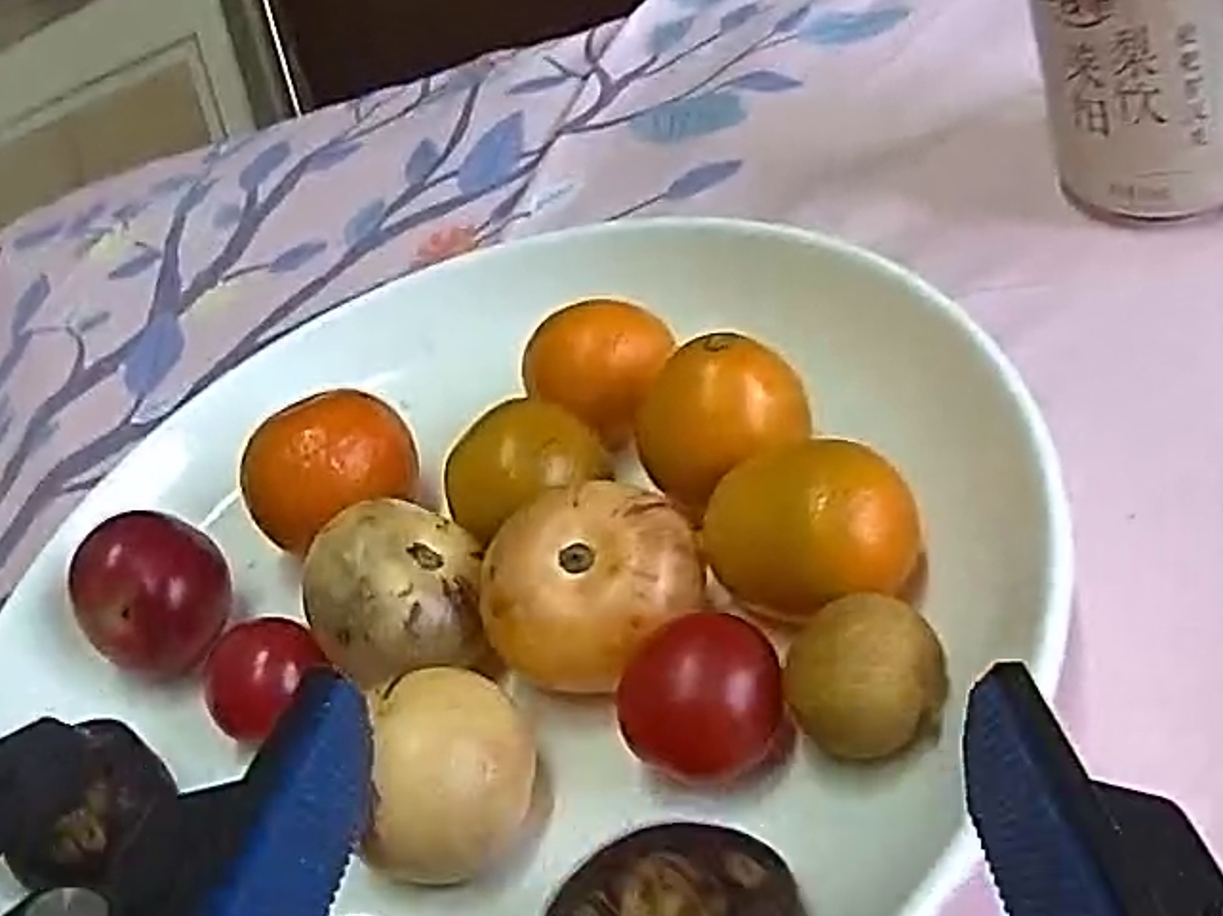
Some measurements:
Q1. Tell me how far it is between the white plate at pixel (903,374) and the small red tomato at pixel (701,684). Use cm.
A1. 8.7cm

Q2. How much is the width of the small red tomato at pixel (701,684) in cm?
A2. 2.9cm

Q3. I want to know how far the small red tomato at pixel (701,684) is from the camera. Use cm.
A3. 19.5cm

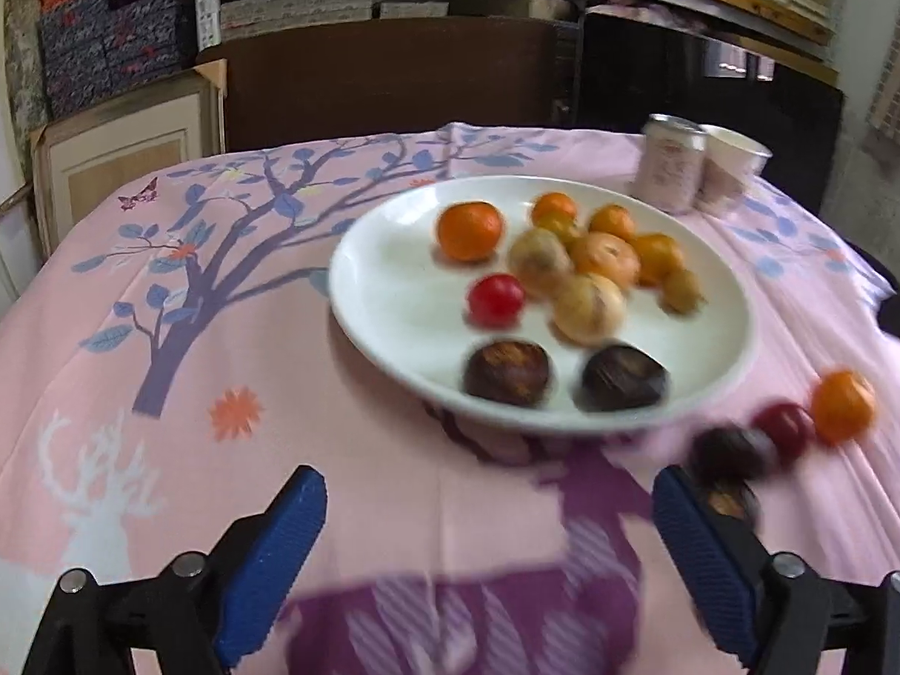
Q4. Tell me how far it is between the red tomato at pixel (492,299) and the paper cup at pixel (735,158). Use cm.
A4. 31.0cm

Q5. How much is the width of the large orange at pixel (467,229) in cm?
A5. 4.2cm

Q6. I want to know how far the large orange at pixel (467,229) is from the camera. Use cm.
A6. 28.0cm

